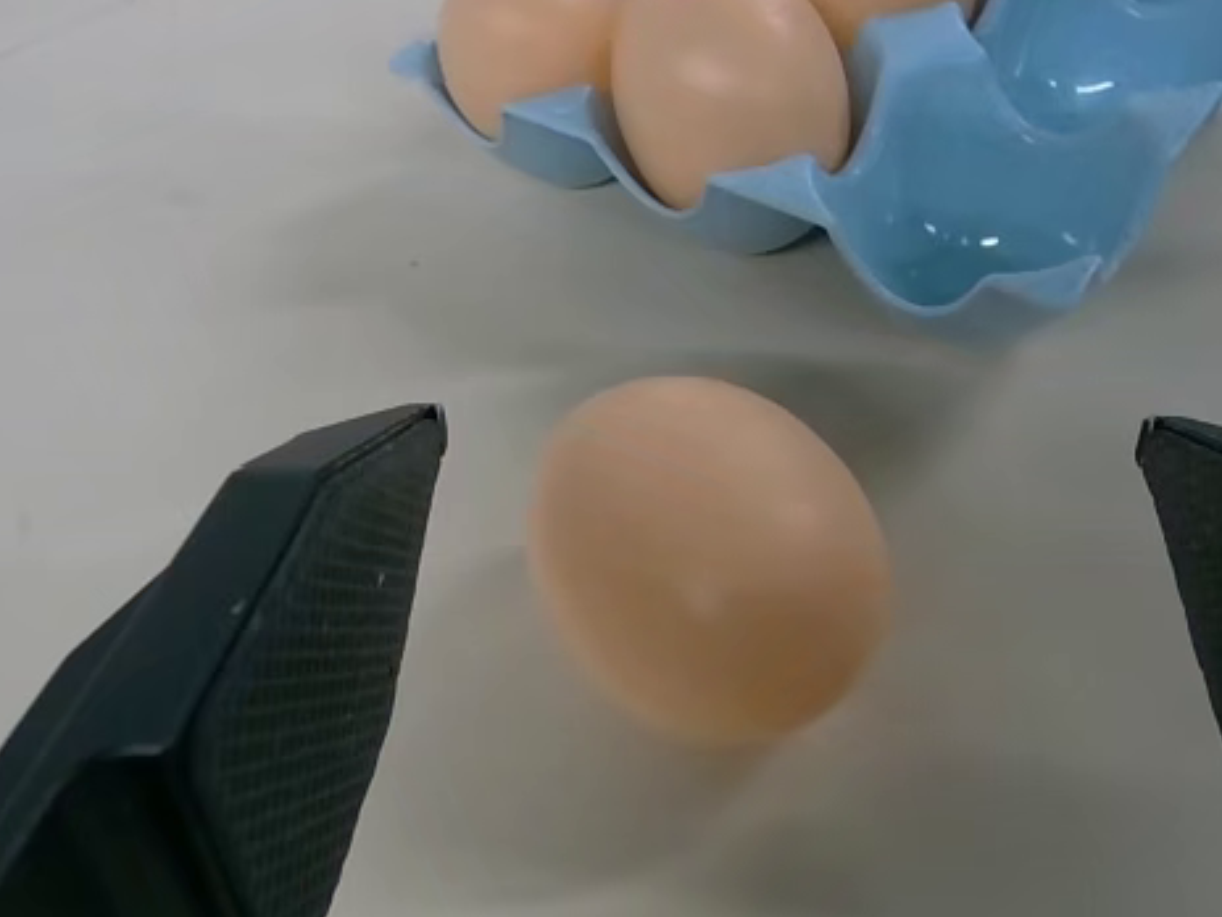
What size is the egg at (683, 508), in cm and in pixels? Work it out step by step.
Actual size ≈ 4.6 cm
Endpoints: (622, 386), (794, 730)
Size in pixels = √((794 − 622)² + (730 − 386)²) = 385 px
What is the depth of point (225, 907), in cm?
6.0
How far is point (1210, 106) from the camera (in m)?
0.163
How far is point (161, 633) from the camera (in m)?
0.061
